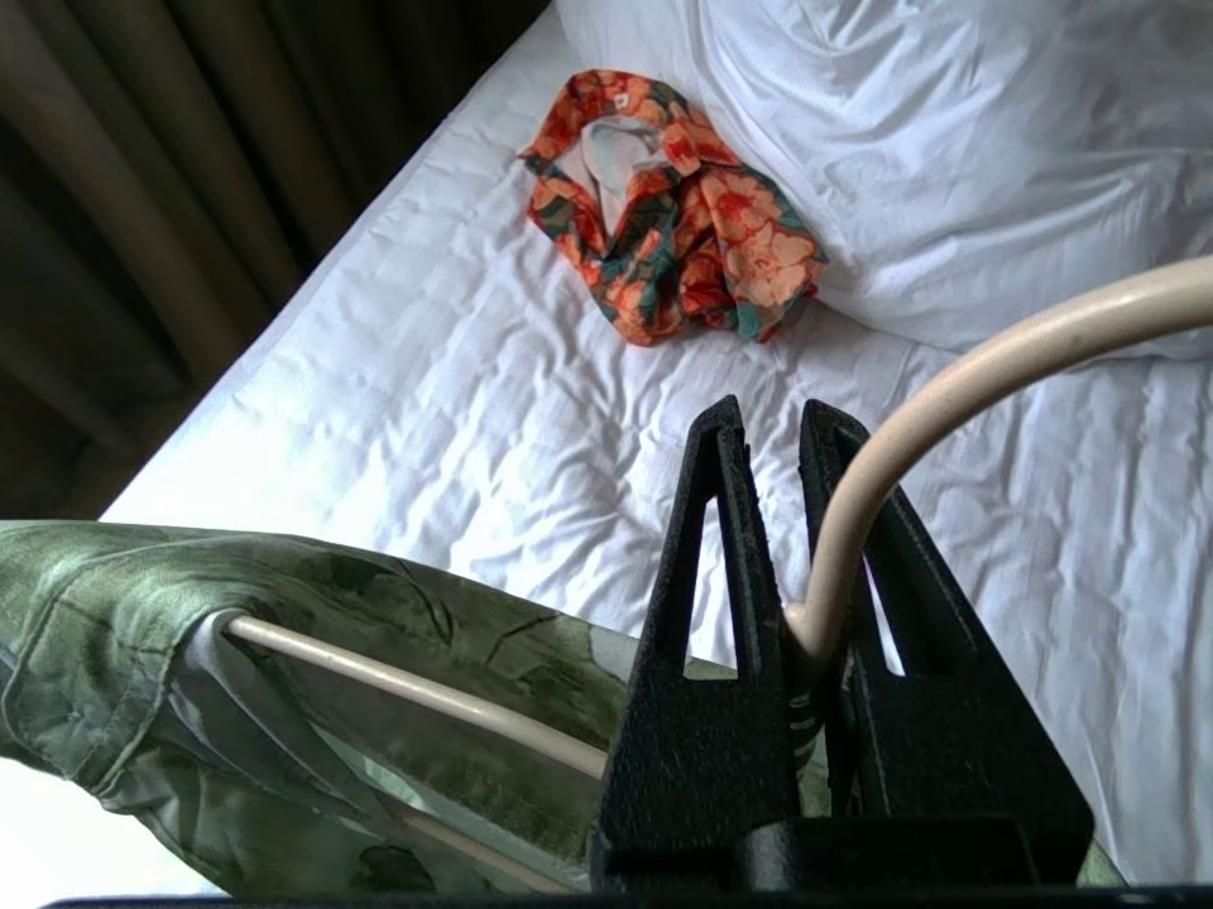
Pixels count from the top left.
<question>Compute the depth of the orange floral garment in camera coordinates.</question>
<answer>about 87.6 cm</answer>
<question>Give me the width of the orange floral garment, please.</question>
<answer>about 22.8 cm</answer>
